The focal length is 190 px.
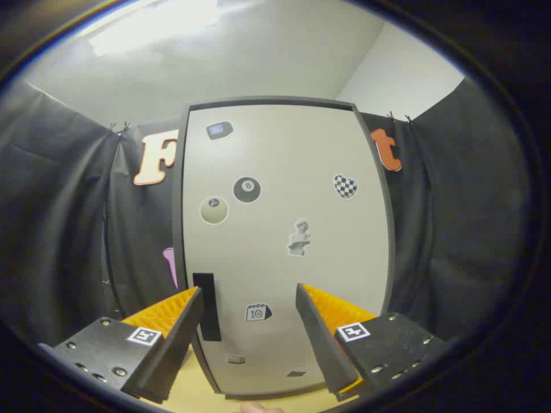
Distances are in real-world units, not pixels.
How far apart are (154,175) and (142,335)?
0.803 meters

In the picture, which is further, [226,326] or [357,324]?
[226,326]

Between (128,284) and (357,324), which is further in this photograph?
(128,284)

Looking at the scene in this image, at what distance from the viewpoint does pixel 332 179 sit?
289 mm

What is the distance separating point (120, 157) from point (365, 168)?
41.97 inches

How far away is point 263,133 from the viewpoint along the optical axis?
0.299 meters

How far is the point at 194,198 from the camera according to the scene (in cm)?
25.4

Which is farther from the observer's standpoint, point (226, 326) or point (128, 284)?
point (128, 284)

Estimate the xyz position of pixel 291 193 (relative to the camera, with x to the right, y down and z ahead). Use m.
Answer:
(0.024, -0.023, 0.275)

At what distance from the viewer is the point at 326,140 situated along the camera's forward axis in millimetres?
309

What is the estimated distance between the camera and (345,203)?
281 millimetres

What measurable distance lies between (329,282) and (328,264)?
3.1 centimetres

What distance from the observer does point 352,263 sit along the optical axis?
25.9cm

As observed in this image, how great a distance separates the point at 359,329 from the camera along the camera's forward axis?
6.8 cm

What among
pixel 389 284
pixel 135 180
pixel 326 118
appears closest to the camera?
pixel 389 284

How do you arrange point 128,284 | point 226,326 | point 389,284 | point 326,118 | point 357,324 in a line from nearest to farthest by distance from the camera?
point 357,324, point 226,326, point 389,284, point 326,118, point 128,284

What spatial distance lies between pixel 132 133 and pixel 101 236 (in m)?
0.676

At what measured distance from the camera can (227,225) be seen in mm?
251

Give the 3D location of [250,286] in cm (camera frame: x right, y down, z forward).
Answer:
(-3.1, 12.5, 23.3)

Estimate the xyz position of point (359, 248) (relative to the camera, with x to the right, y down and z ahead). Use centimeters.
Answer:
(13.1, 7.2, 26.5)

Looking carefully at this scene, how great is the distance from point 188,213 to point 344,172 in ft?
0.833

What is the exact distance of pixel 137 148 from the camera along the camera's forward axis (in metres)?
0.730

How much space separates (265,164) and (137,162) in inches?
30.78
